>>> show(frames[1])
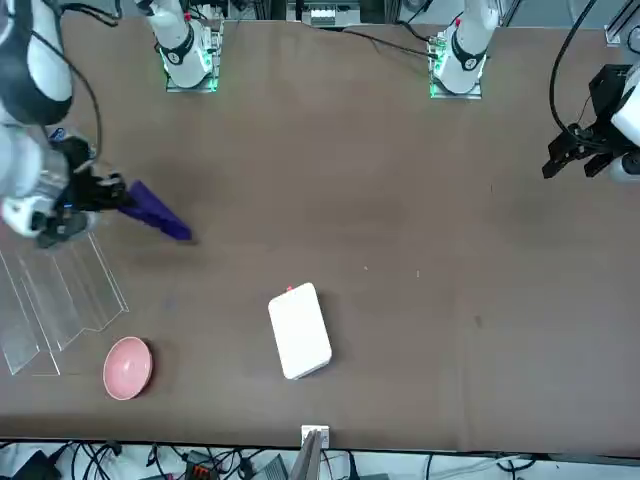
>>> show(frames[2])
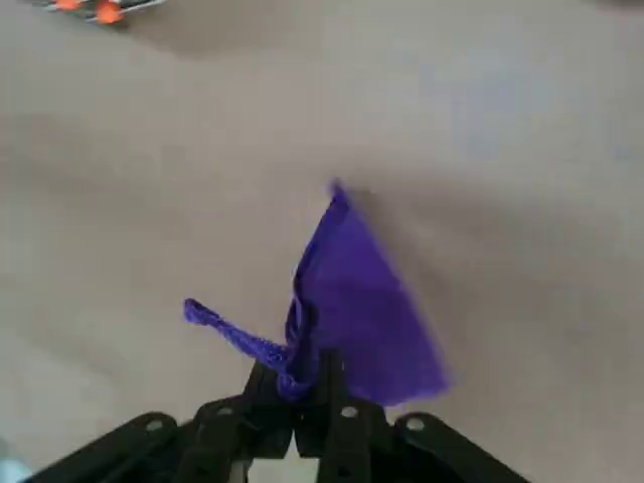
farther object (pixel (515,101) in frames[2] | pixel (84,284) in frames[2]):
Pixel (84,284) in frames[2]
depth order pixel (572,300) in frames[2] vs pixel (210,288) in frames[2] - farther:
Pixel (210,288) in frames[2]
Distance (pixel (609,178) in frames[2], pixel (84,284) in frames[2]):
679 millimeters
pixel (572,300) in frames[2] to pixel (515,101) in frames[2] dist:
208 millimeters
